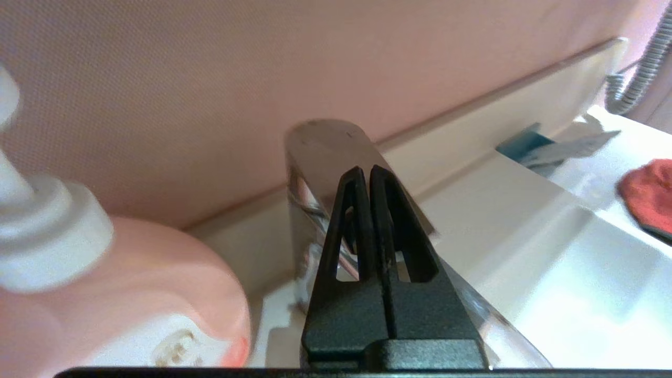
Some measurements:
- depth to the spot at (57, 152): 15.7 centimetres
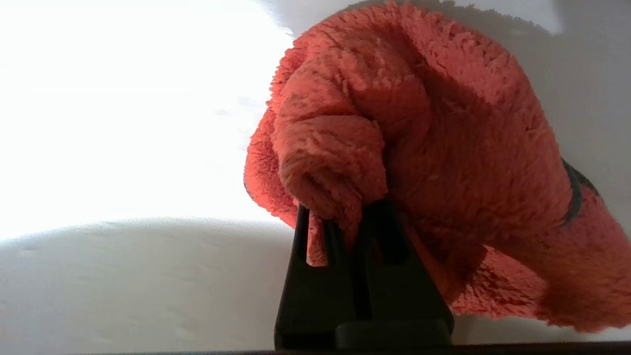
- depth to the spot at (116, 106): 16.1 centimetres
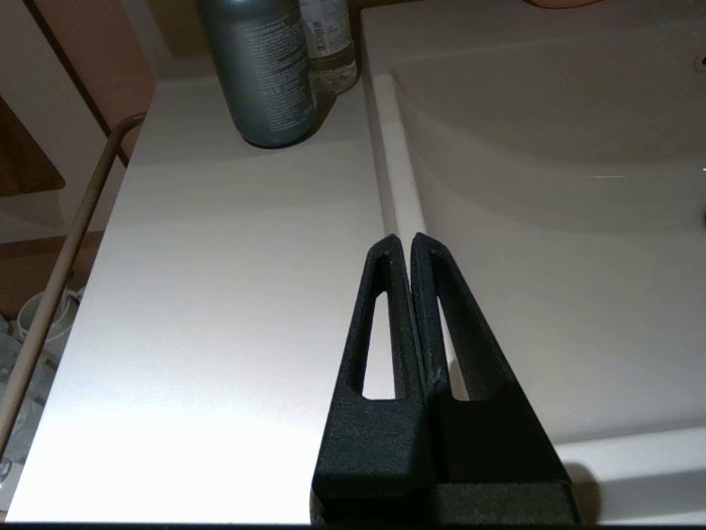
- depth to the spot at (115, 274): 36.1 centimetres
